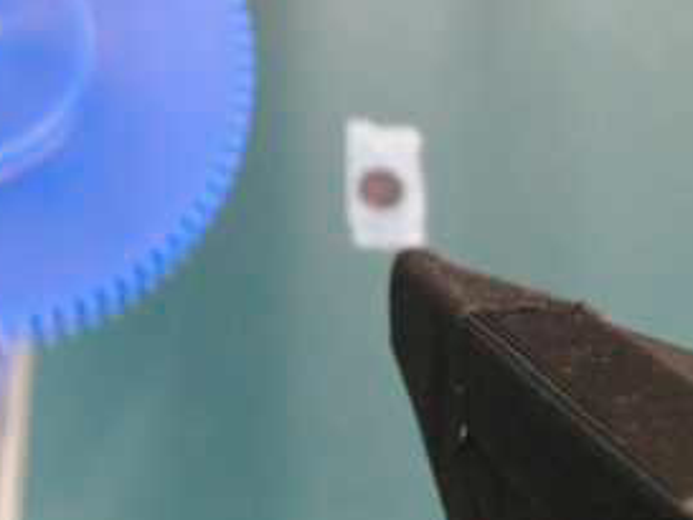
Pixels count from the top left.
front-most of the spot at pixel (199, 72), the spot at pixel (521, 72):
The spot at pixel (199, 72)
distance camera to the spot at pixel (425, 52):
0.412 m
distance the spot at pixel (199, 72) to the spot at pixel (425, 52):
0.086 m
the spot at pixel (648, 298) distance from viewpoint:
0.397 m
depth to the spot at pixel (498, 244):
0.397 m
